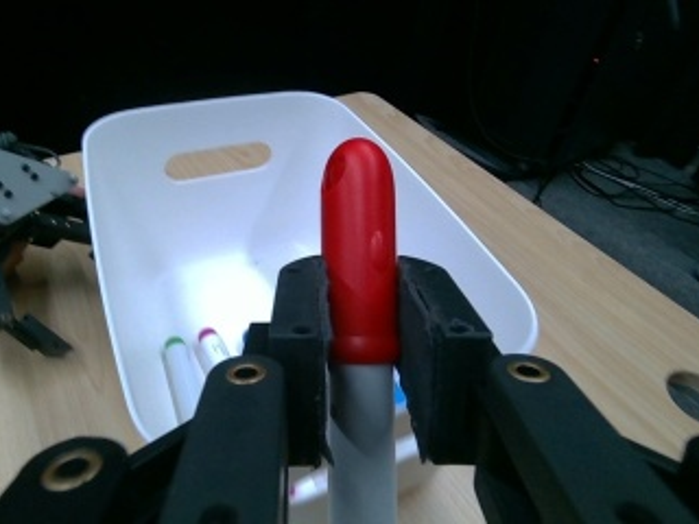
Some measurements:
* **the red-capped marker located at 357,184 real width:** 1.6 cm
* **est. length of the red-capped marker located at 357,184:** 4.9 cm
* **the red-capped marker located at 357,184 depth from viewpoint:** 10.0 cm
